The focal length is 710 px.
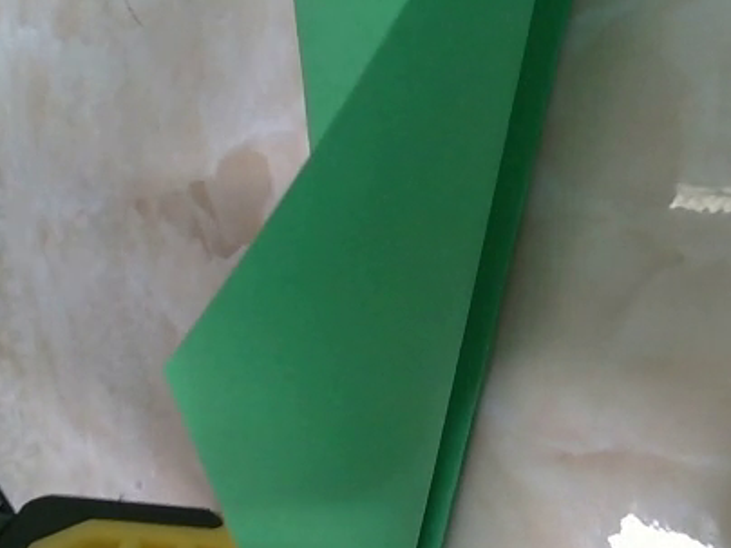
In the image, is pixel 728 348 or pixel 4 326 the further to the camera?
pixel 4 326

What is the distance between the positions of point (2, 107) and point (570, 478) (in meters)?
0.287

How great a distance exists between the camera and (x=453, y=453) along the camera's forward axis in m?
0.127

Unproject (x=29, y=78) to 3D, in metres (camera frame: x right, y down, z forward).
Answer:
(-0.125, -0.072, 0.279)

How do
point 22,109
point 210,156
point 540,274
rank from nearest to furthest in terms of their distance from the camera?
point 540,274, point 210,156, point 22,109

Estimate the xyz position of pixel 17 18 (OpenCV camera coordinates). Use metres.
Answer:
(-0.129, -0.094, 0.280)

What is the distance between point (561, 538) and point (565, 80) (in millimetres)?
73

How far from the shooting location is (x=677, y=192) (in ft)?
0.309

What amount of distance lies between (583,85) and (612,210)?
0.019m

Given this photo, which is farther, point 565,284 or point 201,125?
point 201,125

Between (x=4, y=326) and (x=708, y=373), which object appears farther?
(x=4, y=326)

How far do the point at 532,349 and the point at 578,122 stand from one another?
0.119 ft

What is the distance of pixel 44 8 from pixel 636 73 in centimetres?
22.7

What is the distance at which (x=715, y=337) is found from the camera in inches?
3.60

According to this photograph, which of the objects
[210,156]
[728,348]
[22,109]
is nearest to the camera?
[728,348]

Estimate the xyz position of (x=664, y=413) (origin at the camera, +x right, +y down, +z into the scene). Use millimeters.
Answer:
(43, 20, 98)

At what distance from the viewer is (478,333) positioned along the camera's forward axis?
0.120 meters

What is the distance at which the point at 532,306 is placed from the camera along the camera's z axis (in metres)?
0.114

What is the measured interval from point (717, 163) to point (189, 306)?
0.498ft

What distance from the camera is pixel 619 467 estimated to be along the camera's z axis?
10.4 cm

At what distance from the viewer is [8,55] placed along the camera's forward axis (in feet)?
0.969

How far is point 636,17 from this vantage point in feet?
0.317

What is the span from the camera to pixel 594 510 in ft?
0.356
